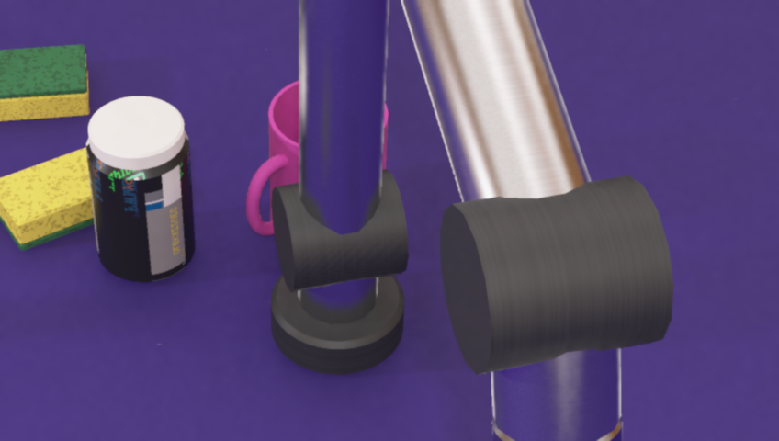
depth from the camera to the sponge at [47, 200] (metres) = 1.35
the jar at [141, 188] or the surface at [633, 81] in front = jar at [141, 188]
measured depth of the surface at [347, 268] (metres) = 1.21
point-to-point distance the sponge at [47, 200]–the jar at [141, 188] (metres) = 0.13
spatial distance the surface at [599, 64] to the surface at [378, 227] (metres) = 0.42
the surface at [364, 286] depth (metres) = 1.24
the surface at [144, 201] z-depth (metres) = 1.27
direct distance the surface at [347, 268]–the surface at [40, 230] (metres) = 0.28
